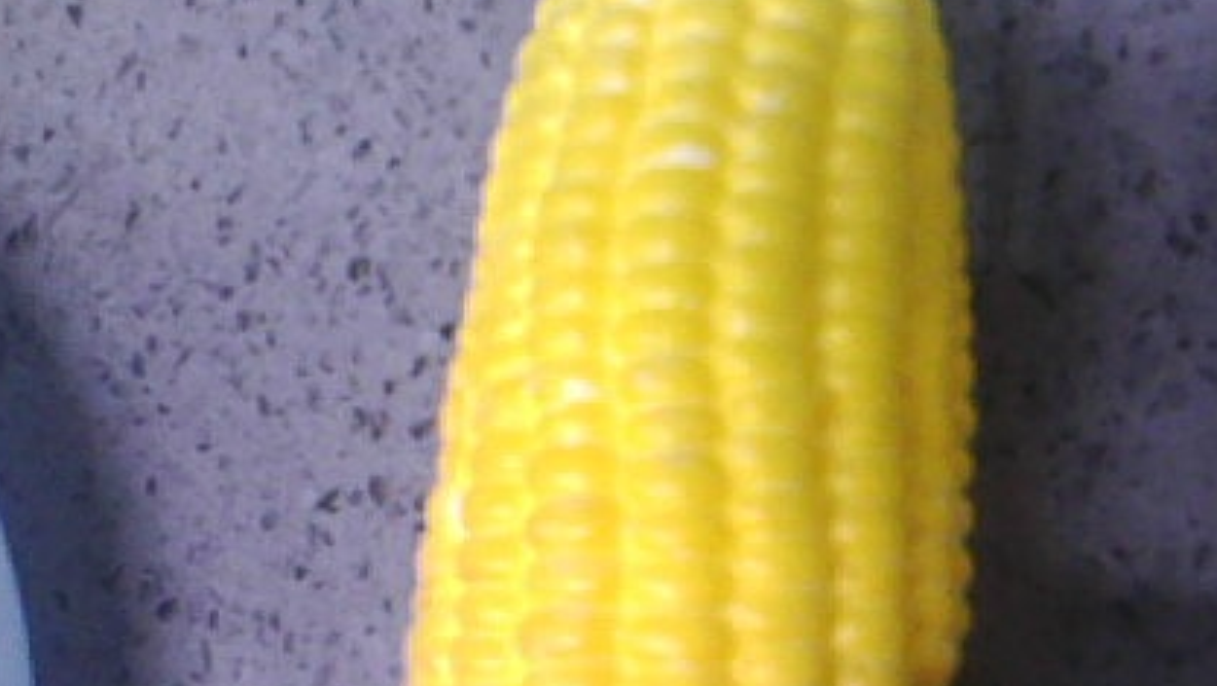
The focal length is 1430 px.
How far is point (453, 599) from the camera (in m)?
0.107
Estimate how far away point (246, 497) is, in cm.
16.1
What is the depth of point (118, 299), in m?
0.167
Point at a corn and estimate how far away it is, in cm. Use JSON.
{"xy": [693, 588], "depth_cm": 9.9}
